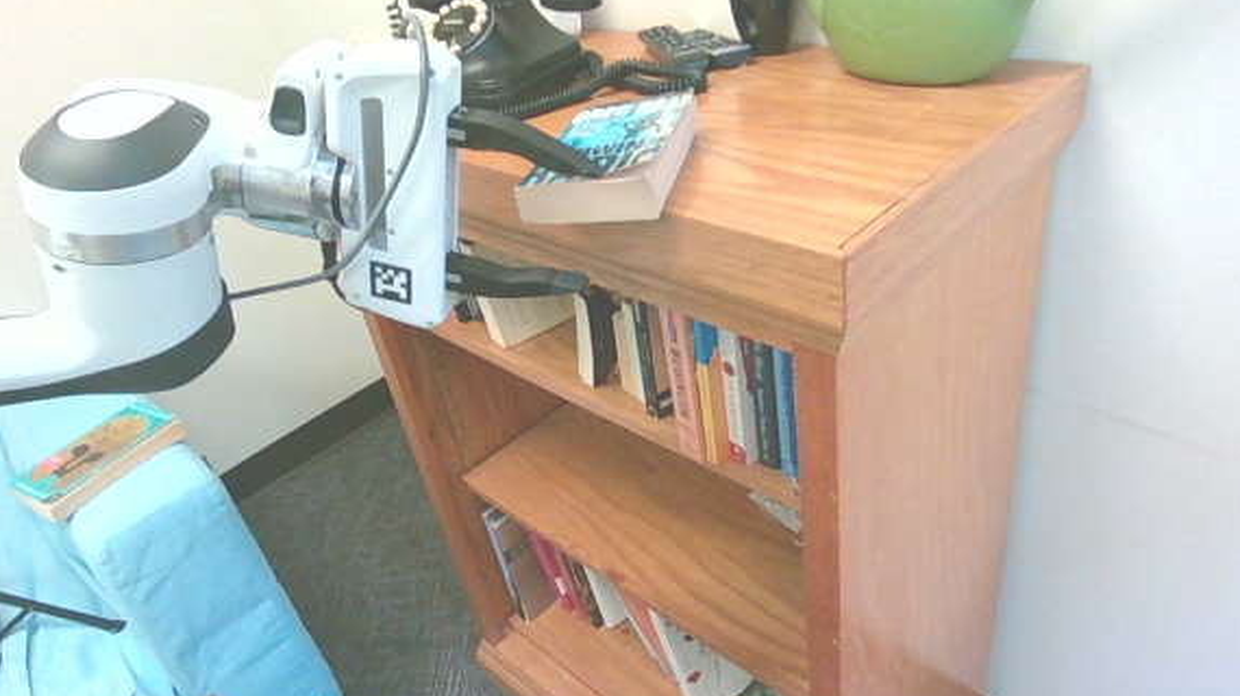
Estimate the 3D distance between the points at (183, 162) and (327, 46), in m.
0.113
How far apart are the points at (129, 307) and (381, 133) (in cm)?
18.2
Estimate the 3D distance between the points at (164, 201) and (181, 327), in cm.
8.6
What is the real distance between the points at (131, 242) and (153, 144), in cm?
5.7
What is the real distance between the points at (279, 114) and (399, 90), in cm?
7.7
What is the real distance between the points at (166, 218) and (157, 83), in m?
0.128
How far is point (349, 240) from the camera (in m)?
0.593
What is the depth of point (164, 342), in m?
0.531
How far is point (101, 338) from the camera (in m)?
0.519
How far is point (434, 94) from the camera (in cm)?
51.8
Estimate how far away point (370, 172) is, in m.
0.561
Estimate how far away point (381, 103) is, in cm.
52.7
